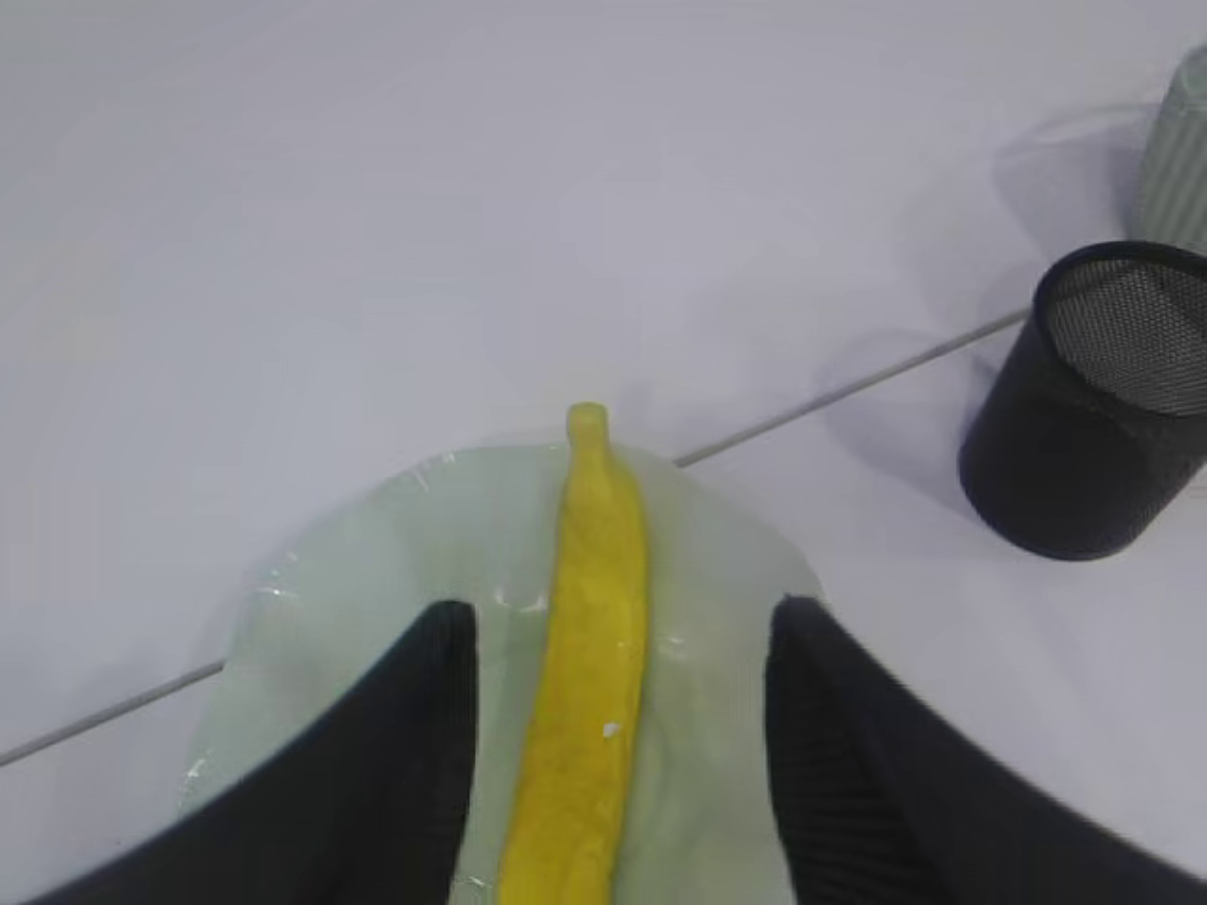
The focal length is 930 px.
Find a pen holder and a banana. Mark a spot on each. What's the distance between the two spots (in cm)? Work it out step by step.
Pen holder: pixel (1104, 404), depth ≈ 30.8 cm
Banana: pixel (595, 660), depth ≈ 32.0 cm
Offset across the image ≈ 19.0 cm
Depth offset = 32.0 − 30.8 = 1.2 cm
Distance = √(offset across the image² + depth offset²) = √(19.0² + 1.2²) = 19.0 cm
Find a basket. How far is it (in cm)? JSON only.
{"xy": [1179, 153], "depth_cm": 41.0}
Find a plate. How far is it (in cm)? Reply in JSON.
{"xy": [361, 643], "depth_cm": 35.0}
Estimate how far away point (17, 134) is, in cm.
56.7
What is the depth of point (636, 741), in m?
0.34
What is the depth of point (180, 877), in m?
0.06
